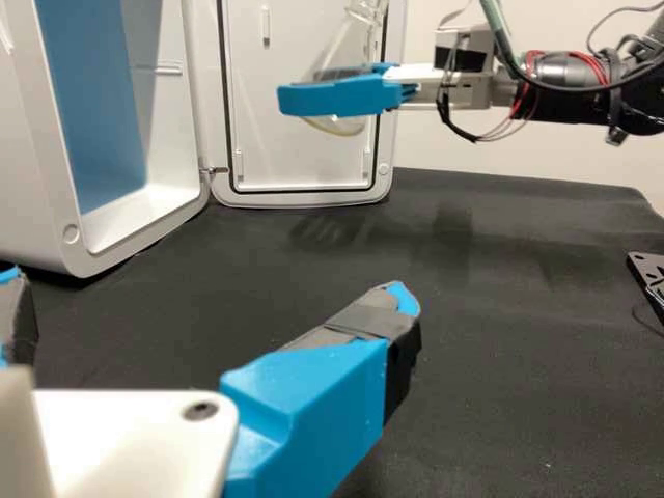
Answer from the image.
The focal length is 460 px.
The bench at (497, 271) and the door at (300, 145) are 31 cm apart.
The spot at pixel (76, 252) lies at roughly 44 cm from the camera.
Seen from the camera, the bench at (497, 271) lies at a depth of 51 cm.
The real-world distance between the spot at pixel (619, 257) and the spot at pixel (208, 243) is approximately 48 cm.
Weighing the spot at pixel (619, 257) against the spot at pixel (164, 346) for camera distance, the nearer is the spot at pixel (164, 346).
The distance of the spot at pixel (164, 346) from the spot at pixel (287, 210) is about 32 cm.
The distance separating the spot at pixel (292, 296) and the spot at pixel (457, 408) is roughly 19 cm.
